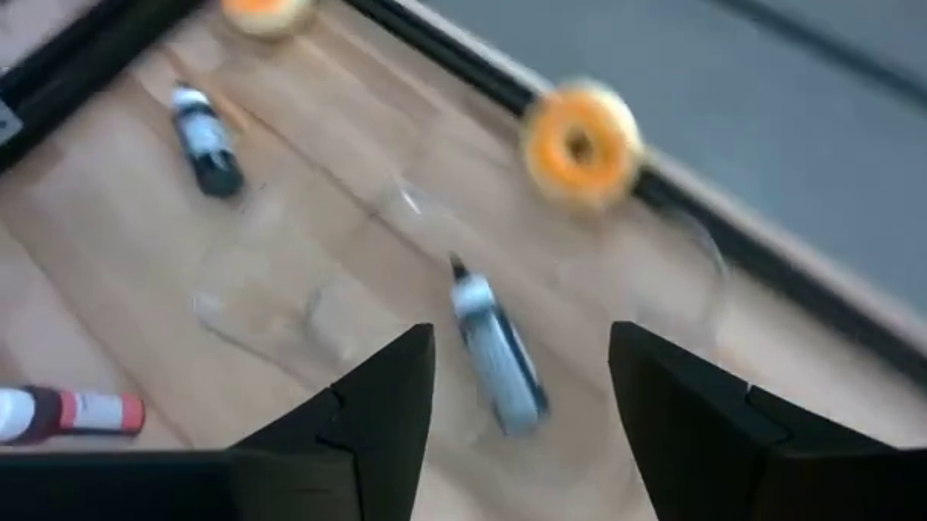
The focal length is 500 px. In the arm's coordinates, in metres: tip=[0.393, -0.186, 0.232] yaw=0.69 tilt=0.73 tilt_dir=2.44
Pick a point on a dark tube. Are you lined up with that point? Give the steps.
Dark tube: at (497, 353)
Spot straight below the gripper: (559, 422)
Offset right in the picture ≈ -0.038 m
Offset up in the picture ≈ 0.040 m
Picture right, in the arm's axes = (cos(yaw), sin(yaw)) = (cos(0.69), sin(0.69)) = (0.771, 0.637)
Picture up, in the arm's axes = (-sin(yaw), cos(yaw)) = (-0.637, 0.771)
Move = offset right × picture right + offset up × picture up = -0.038 × (0.771, 0.637) + 0.040 × (-0.637, 0.771) = (-0.055, 0.007) m
Goal = tip + move = (0.393, -0.186) + (-0.055, 0.007) = (0.338, -0.179) m
Length of the move = √((-0.055)² + 0.007²) = 0.055 m
Lined up (within 0.02 m)? 0.055 ≥ 0.02, so no
